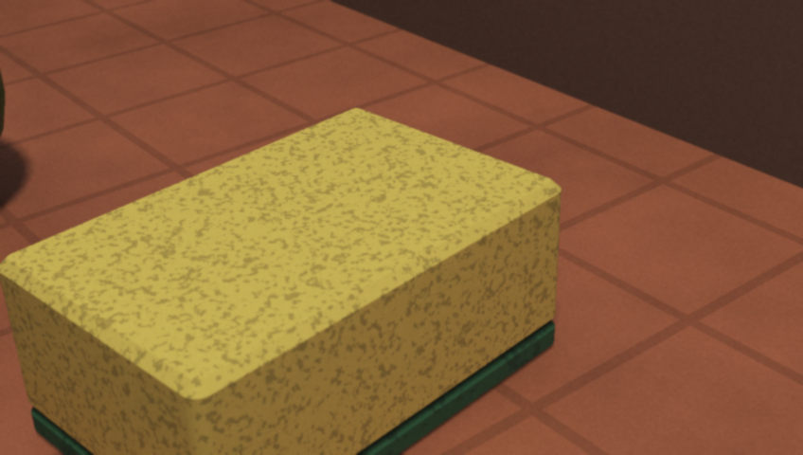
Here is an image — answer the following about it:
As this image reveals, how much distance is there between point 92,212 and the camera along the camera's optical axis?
31.2cm

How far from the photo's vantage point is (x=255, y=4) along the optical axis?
0.466 m

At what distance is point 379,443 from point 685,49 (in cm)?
40.7

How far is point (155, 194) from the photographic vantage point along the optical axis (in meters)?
0.232

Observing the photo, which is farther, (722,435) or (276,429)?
(722,435)

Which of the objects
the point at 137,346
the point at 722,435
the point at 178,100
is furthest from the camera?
the point at 178,100

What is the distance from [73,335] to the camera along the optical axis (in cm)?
19.8

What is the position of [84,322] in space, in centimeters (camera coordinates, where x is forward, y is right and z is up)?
(19.4, -5.4, -1.6)

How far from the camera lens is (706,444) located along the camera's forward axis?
22.2 cm

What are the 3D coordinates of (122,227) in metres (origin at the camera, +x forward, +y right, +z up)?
(0.220, -0.054, 0.000)

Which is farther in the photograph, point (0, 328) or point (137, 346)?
point (0, 328)

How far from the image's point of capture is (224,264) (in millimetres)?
207

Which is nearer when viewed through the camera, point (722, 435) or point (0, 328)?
point (722, 435)

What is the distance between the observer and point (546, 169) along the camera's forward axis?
1.075 feet

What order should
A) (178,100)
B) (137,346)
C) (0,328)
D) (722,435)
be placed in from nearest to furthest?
(137,346), (722,435), (0,328), (178,100)

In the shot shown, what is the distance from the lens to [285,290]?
0.653 ft

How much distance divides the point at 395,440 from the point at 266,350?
0.145ft

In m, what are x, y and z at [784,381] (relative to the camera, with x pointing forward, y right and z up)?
(0.238, 0.080, -0.032)

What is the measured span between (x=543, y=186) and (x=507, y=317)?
28 millimetres

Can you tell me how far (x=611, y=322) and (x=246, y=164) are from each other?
0.089 meters

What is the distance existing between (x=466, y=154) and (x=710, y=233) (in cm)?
8.3

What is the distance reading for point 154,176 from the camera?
33.0cm

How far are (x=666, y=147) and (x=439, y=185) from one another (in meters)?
0.128
